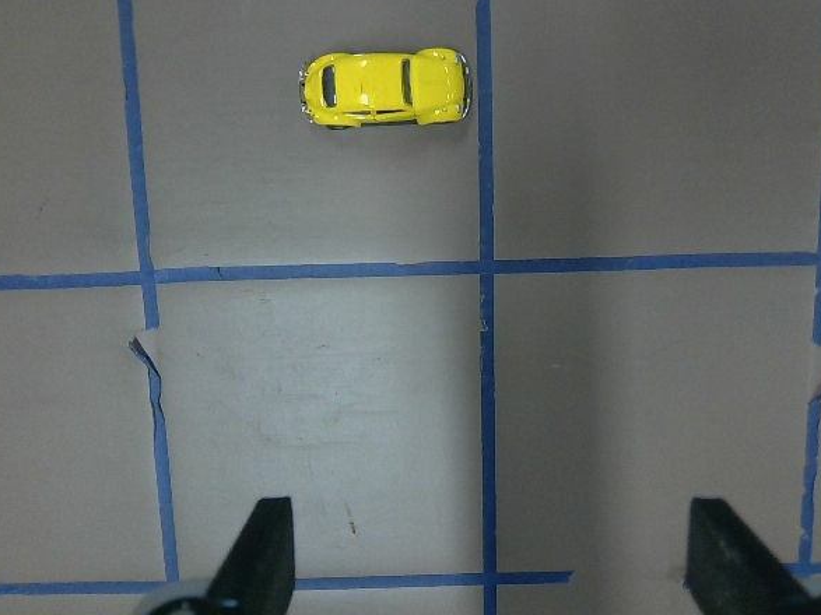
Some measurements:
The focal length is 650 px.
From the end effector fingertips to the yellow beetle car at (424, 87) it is 316 millimetres.
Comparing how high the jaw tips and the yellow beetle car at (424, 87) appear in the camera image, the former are lower.
